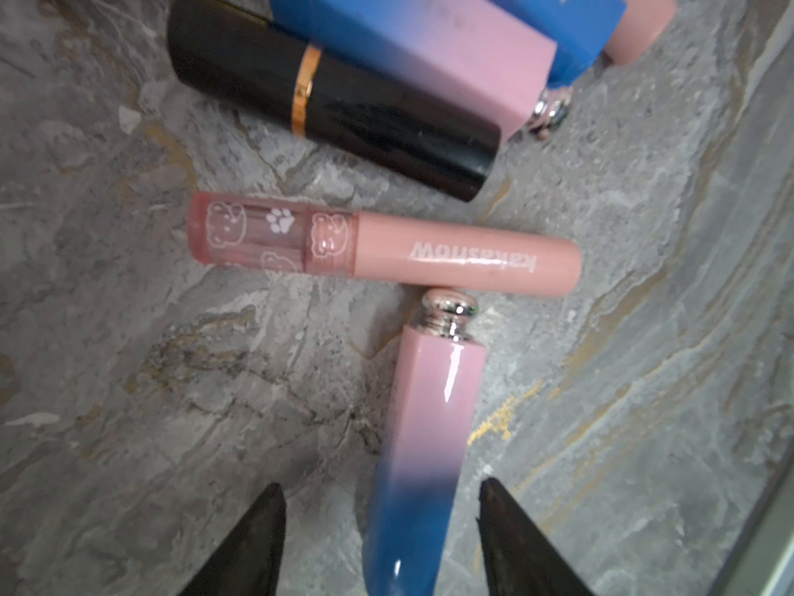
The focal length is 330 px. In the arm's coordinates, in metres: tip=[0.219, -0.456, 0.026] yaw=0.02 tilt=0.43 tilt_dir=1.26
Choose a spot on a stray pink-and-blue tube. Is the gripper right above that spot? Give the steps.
Stray pink-and-blue tube: at (430, 413)
Where the gripper would land: (382, 493)
Error right in the image ≈ 0.010 m
Error up in the image ≈ 0.025 m
Image right, in the arm's axes = (cos(yaw), sin(yaw)) = (cos(0.02), sin(0.02)) = (1.000, 0.020)
Image up, in the arm's axes = (-sin(yaw), cos(yaw)) = (-0.020, 1.000)
Move = error right × image right + error up × image up = 0.010 × (1.000, 0.020) + 0.025 × (-0.020, 1.000) = (0.009, 0.025) m
Goal = tip + move = (0.219, -0.456) + (0.009, 0.025) = (0.228, -0.431) m
Length of the move = √(0.009² + 0.025²) = 0.027 m
Lined up (within 0.02 m)? 0.027 ≥ 0.02, so no
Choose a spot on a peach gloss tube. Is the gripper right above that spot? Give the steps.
Peach gloss tube: at (430, 252)
Where the gripper would land: (382, 493)
Error right in the image ≈ 0.011 m
Error up in the image ≈ 0.064 m
Image right, in the arm's axes = (cos(yaw), sin(yaw)) = (cos(0.02), sin(0.02)) = (1.000, 0.020)
Image up, in the arm's axes = (-sin(yaw), cos(yaw)) = (-0.020, 1.000)
Move = error right × image right + error up × image up = 0.011 × (1.000, 0.020) + 0.064 × (-0.020, 1.000) = (0.010, 0.064) m
Goal = tip + move = (0.219, -0.456) + (0.010, 0.064) = (0.229, -0.392) m
Length of the move = √(0.010² + 0.064²) = 0.065 m
Lined up (within 0.02 m)? 0.065 ≥ 0.02, so no
